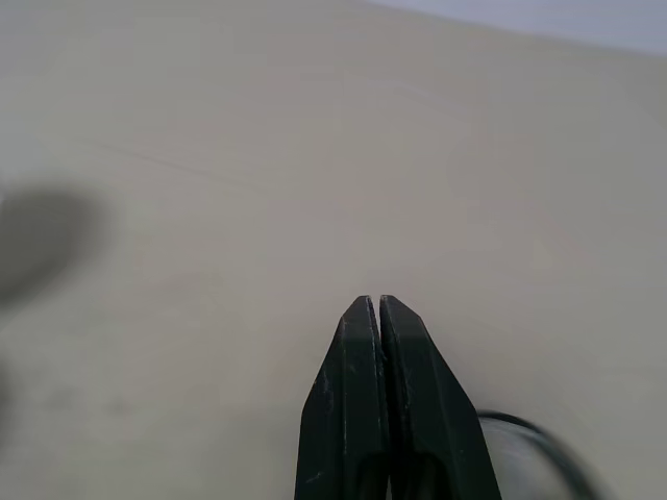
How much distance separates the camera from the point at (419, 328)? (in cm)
approximately 8.0cm
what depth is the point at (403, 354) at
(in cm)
approximately 7.3cm
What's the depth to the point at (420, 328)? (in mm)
approximately 80mm
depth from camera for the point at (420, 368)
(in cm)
approximately 7.1cm
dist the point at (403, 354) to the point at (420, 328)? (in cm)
approximately 0.9cm
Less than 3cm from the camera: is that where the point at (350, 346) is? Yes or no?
no
